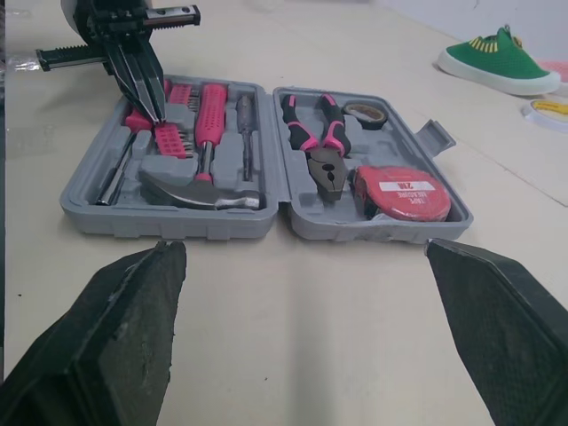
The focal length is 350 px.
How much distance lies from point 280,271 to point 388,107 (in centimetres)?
23.6

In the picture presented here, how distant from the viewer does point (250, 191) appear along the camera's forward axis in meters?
0.232

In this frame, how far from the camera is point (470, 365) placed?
0.258ft

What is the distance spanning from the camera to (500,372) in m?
0.068

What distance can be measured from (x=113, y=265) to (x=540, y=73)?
63.0 centimetres

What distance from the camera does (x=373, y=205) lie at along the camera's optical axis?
233 mm

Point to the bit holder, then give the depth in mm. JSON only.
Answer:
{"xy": [169, 138], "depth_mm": 259}

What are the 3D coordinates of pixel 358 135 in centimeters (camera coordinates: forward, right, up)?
(30.8, 6.3, 6.9)

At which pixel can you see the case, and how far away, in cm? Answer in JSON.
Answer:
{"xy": [177, 223], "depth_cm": 19.8}

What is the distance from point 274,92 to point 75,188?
20.6 centimetres

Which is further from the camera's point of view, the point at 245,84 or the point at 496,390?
the point at 245,84

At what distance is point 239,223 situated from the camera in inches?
8.00

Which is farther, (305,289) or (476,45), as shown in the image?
(476,45)

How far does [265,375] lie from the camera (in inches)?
6.28

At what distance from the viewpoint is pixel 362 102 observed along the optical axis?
1.202ft

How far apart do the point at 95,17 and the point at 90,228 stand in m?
0.159

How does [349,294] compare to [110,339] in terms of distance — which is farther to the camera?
[349,294]

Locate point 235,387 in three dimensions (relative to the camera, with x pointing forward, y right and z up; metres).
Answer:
(0.154, -0.022, -0.077)

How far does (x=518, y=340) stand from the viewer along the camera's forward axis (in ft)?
0.206
